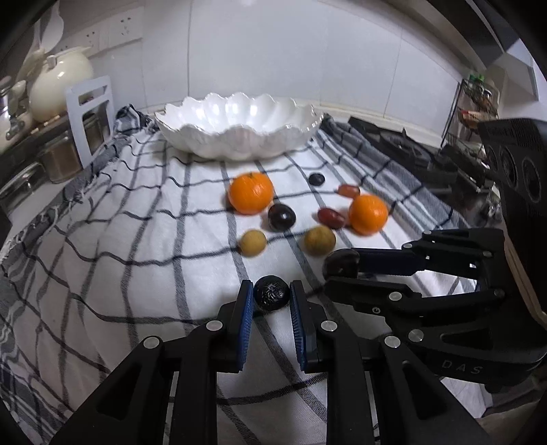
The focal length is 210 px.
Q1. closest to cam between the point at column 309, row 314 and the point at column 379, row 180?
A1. The point at column 309, row 314 sits closer.

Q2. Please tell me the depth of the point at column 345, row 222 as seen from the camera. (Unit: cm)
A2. About 21.3 centimetres.

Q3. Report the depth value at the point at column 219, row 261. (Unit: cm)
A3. It's about 17.6 centimetres away.

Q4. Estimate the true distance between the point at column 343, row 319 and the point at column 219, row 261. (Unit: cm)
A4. I'd say 11.4 centimetres.

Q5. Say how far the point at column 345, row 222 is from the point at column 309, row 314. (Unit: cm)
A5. About 14.5 centimetres, straight-line.

